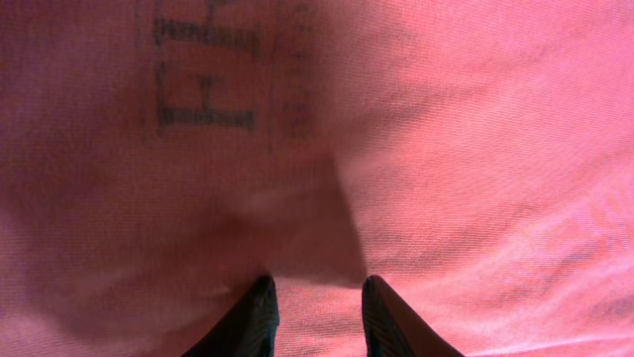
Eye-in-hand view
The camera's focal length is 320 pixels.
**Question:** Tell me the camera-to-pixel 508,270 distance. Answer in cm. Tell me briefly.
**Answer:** Pixel 508,270 has a depth from the camera of 12.6 cm.

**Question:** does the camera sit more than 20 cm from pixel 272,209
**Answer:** no

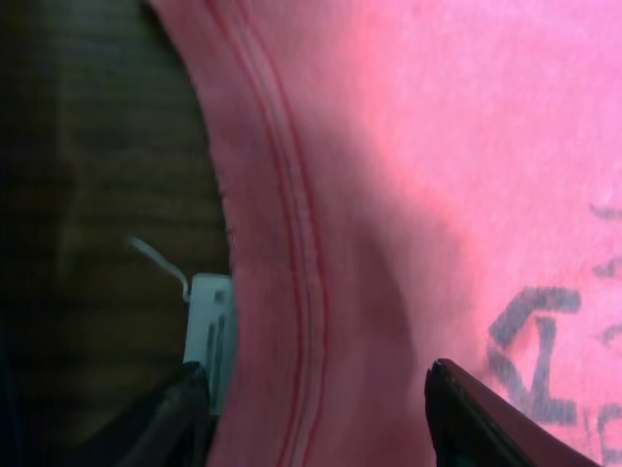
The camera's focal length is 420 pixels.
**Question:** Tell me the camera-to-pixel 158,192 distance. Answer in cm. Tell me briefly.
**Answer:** Pixel 158,192 has a depth from the camera of 10.1 cm.

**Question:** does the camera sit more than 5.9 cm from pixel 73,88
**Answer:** yes

